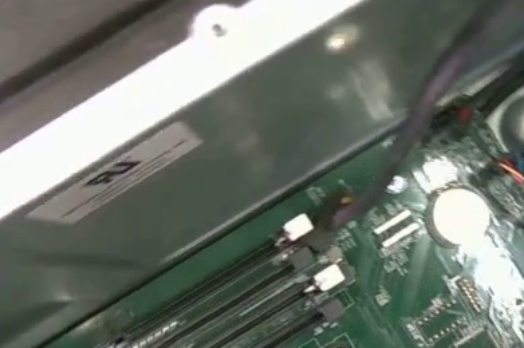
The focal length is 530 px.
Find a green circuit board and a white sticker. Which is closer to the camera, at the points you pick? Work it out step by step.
Green circuit board: at (450, 327), depth ≈ 20.0 cm
White sticker: at (176, 139), depth ≈ 9.4 cm
Depths: 9.4 < 20.0
Answer: white sticker
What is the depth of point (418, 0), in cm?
9.6
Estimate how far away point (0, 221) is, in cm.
5.3
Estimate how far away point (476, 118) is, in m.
0.205
